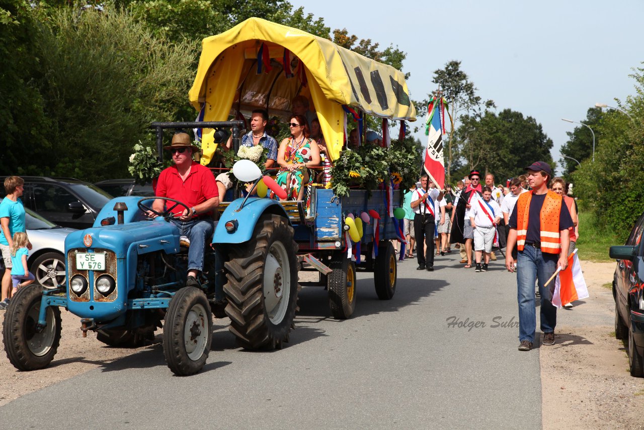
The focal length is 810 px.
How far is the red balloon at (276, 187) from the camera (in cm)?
945.3
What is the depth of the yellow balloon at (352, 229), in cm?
1003.9
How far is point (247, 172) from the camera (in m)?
7.891
